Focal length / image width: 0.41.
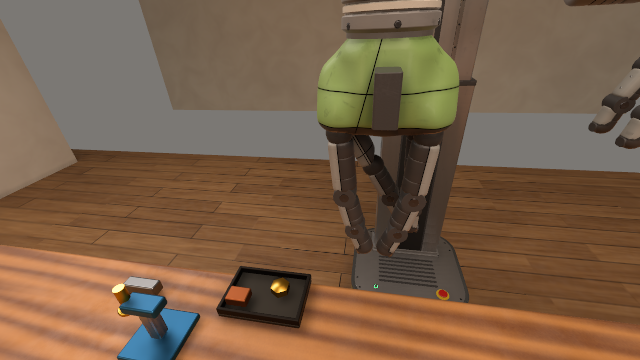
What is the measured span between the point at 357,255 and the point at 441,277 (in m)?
0.36

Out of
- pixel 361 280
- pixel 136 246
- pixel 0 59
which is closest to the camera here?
pixel 361 280

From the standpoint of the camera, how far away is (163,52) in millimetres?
4167

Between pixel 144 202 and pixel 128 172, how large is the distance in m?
0.70

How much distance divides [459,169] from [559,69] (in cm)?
231.6

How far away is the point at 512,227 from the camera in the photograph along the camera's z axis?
5.727 ft

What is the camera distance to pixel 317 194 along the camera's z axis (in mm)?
2177

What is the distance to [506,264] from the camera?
4.898 ft

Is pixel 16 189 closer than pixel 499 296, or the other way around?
pixel 499 296

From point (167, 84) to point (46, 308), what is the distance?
15.417 feet

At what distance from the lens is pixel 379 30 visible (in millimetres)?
152

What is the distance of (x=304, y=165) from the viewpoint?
262.5 cm

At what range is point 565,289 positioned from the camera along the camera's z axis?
1.34 meters

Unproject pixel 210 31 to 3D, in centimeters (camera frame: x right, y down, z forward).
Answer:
(-154.8, -210.0, 389.0)

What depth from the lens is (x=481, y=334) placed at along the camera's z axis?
44.3 cm

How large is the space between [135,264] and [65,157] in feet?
10.31

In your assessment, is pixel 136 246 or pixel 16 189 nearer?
pixel 136 246

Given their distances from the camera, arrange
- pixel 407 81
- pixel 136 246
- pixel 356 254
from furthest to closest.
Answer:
pixel 136 246 > pixel 356 254 > pixel 407 81

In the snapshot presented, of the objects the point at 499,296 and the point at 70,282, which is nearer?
the point at 70,282

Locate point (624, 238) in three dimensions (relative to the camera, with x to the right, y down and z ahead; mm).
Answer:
(1794, 345, 1621)

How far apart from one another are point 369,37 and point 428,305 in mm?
482

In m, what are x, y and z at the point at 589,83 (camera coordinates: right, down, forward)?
(3.312, -1.186, 3.381)

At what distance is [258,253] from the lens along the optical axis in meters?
1.65
